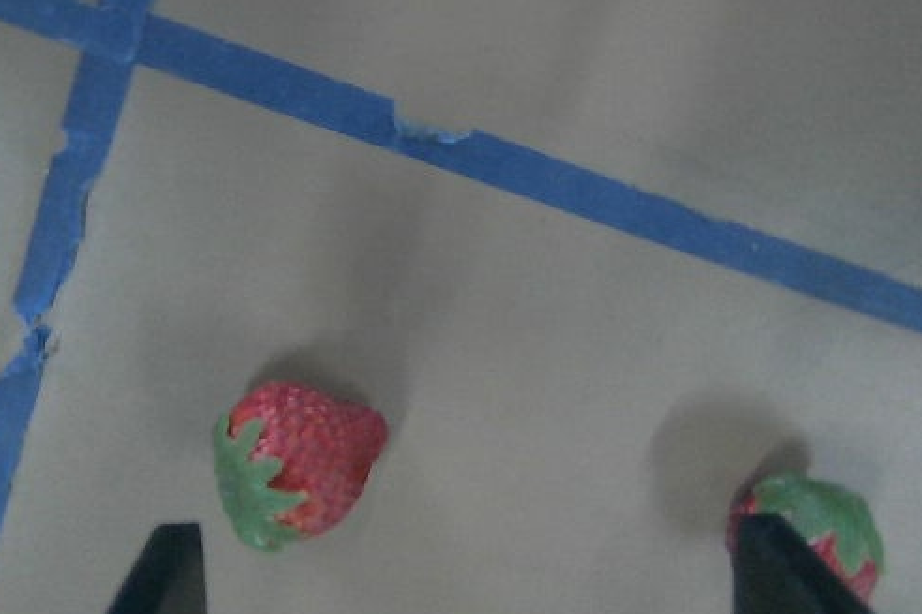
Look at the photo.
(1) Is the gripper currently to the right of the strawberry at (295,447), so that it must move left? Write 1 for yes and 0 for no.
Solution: 1
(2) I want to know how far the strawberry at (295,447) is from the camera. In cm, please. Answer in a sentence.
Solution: From where the picture was taken, the strawberry at (295,447) is about 16.7 centimeters away.
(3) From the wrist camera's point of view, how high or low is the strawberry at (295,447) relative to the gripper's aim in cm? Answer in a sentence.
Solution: The gripper's vertical error to the strawberry at (295,447), expressed in its own frame, is 1.4 centimeters up.
